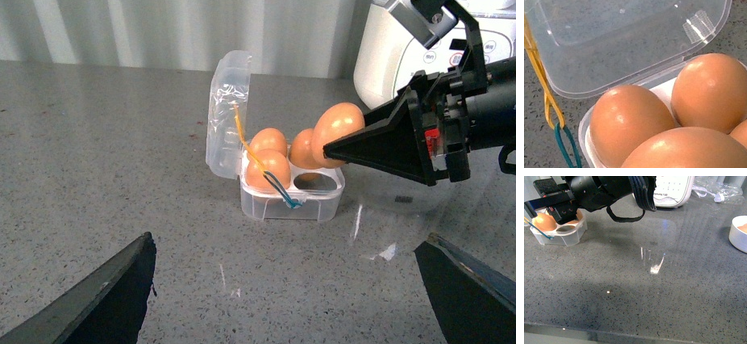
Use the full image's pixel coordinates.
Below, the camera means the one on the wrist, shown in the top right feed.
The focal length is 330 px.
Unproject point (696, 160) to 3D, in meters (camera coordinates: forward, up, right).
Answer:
(0.078, -0.019, 0.015)

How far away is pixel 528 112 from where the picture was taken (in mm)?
223

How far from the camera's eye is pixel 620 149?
14.2cm

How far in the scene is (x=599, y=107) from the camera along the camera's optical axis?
5.91 inches

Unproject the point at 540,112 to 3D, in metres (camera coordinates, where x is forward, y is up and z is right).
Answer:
(0.221, -0.020, -0.064)

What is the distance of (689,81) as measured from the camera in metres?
0.162

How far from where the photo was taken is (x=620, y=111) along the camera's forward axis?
5.68 inches

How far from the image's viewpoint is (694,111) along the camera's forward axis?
0.160 meters

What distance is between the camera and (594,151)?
0.156m

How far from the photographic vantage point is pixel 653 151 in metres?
0.084

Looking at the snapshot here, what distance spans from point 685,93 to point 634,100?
0.096ft

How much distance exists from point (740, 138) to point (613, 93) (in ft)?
0.195

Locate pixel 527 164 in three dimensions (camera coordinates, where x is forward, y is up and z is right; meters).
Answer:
(0.197, -0.048, -0.065)

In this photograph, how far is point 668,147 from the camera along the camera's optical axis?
8.3 cm
